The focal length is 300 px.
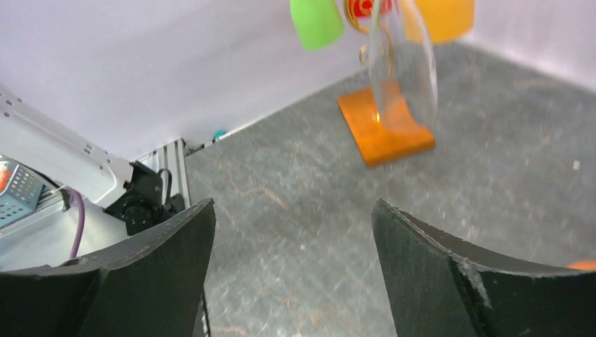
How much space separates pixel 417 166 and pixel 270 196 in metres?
0.254

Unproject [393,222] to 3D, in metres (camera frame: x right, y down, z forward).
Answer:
(0.037, 0.020, 0.116)

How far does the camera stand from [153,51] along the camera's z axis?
63.7 centimetres

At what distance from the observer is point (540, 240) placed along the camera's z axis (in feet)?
1.192

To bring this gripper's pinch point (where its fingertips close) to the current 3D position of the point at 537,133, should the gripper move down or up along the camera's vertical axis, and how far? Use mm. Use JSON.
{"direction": "up", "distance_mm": 73}

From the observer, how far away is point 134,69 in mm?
643

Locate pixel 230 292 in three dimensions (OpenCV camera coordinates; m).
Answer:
(-0.096, 0.178, 0.437)

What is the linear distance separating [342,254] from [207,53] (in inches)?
20.66

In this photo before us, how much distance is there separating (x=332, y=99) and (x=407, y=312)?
635 millimetres

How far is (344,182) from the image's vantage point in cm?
51.8

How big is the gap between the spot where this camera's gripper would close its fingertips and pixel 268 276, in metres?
0.321

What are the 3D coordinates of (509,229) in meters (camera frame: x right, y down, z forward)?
(0.270, 0.076, 0.382)

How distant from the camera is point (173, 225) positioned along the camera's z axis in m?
0.106

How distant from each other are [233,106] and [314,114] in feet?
0.734

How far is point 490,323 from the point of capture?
0.061 m

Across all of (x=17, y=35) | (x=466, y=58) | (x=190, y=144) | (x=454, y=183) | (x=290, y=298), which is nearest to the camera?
(x=290, y=298)

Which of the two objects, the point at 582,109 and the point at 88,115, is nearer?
the point at 582,109

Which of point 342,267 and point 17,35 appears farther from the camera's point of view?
point 17,35

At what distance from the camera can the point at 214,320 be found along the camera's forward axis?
1.361ft

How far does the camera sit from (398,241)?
0.110 meters

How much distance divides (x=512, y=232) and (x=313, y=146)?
1.152 ft

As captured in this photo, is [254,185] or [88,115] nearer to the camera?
[254,185]

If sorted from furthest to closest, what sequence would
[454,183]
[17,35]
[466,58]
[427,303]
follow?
1. [466,58]
2. [17,35]
3. [454,183]
4. [427,303]

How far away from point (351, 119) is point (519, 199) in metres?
0.307

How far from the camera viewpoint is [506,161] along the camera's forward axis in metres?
0.452

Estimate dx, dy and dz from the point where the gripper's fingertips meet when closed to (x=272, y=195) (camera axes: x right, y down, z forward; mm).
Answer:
(-42, 30, 396)

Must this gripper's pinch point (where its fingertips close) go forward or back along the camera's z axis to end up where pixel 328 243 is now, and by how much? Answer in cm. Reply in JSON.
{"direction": "forward", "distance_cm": 29.6}
